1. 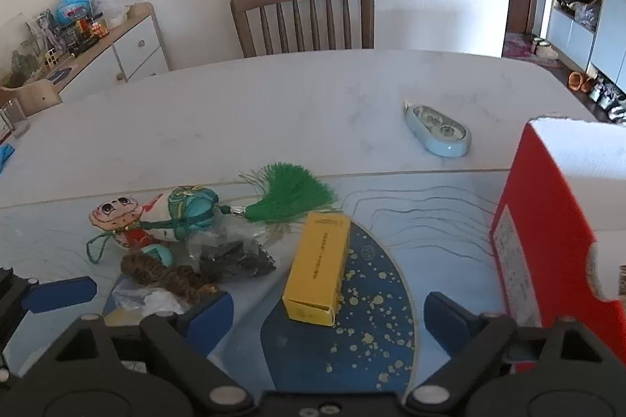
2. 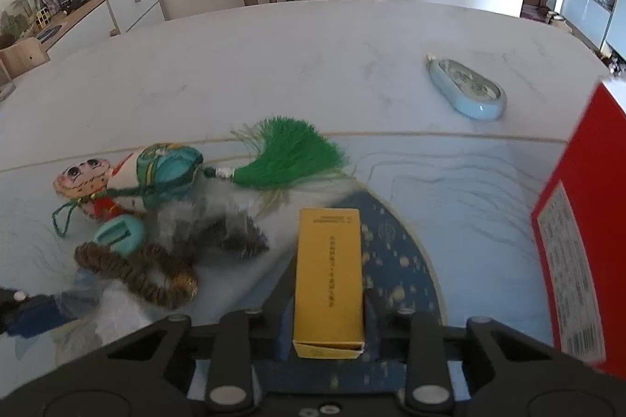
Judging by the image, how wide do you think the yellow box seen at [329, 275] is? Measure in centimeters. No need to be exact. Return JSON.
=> {"value_cm": 3}
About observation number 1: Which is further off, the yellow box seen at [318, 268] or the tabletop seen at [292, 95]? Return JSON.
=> {"value": "tabletop"}
